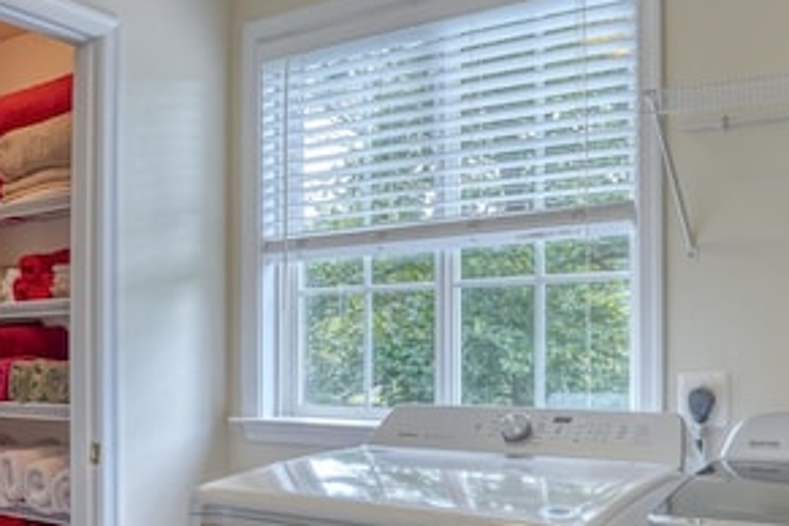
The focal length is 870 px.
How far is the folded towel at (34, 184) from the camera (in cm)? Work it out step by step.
Opposite edges: (1, 193), (70, 177)
Physical size ≈ 22.3 cm
Apparent size = √((70 − 1)² + (193 − 177)²) = 71 px
Distance = focal length × physical size / apparent size = 870 × 22.3 / 71 = 273.3 cm
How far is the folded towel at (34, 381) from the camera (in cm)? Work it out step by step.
Opposite edges: (8, 381), (69, 381)
Physical size ≈ 18.9 cm
Apparent size = 69 − 8 = 61 px
Distance = focal length × physical size / apparent size = 870 × 18.9 / 61 = 269.6 cm
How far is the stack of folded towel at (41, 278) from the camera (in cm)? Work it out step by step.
Opposite edges: (6, 275), (69, 275)
Physical size ≈ 19.8 cm
Apparent size = 69 − 6 = 63 px
Distance = focal length × physical size / apparent size = 870 × 19.8 / 63 = 273.4 cm
